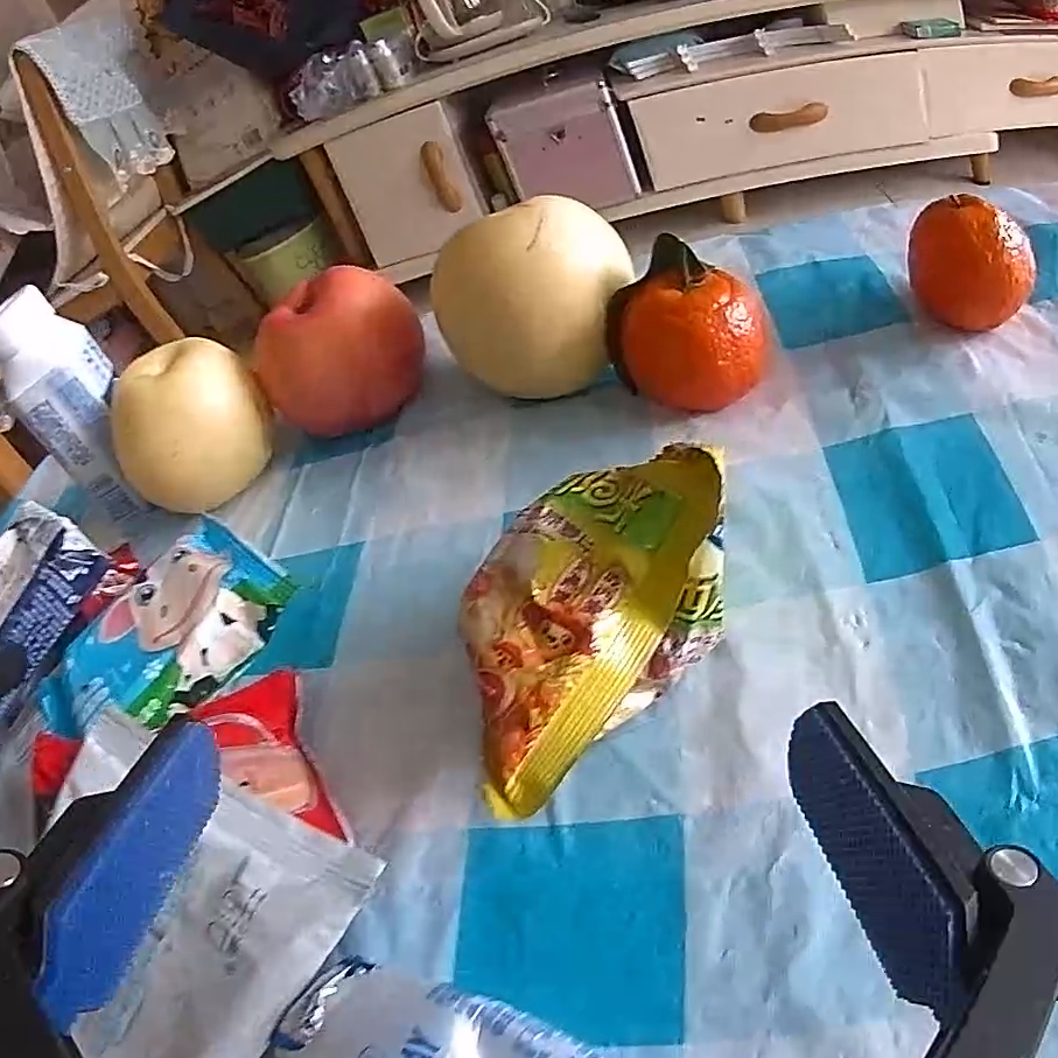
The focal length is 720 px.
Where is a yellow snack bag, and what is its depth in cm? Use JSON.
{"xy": [583, 631], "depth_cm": 16.3}
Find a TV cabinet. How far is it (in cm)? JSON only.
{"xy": [805, 95], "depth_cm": 100.2}
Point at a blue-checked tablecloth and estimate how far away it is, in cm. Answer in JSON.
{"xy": [1038, 480], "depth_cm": 17.2}
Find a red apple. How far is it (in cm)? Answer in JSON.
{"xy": [338, 351], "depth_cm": 28.8}
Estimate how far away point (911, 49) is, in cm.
89.8
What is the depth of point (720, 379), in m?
0.232
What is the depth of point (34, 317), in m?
0.283
